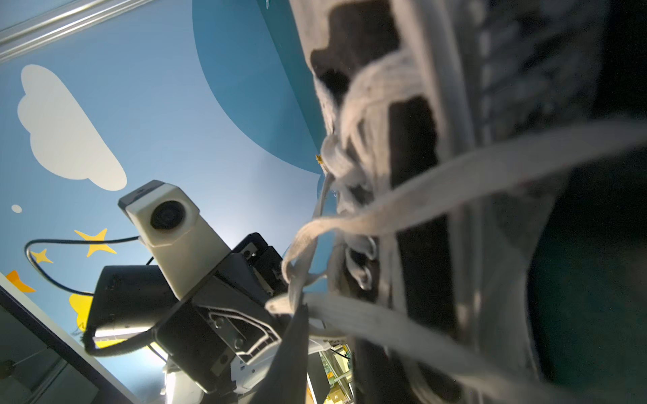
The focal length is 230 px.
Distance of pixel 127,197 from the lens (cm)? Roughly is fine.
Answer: 15 cm
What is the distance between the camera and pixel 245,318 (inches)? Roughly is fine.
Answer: 5 in
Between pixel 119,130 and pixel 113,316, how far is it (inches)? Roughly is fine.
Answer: 24 in
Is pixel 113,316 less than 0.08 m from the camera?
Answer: no
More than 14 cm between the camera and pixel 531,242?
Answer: no
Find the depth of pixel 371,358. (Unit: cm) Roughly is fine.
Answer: 7 cm
